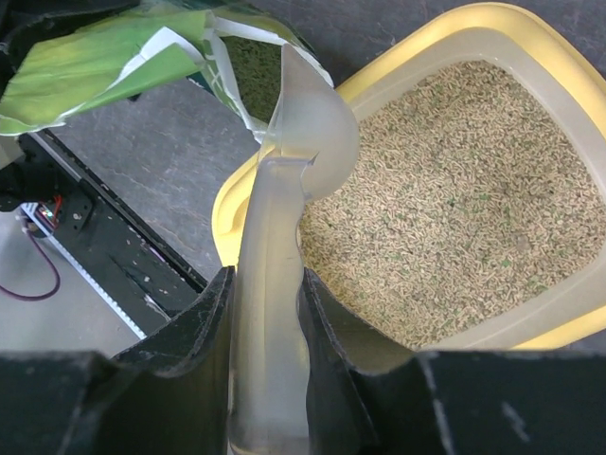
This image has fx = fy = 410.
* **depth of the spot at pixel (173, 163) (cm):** 55.5
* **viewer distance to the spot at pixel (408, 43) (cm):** 30.3
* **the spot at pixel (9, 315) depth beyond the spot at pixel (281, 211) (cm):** 55.0
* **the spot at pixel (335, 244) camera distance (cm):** 47.3
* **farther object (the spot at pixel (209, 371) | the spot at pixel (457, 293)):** spot at pixel (457, 293)
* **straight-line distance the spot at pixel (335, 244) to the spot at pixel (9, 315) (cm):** 63.1
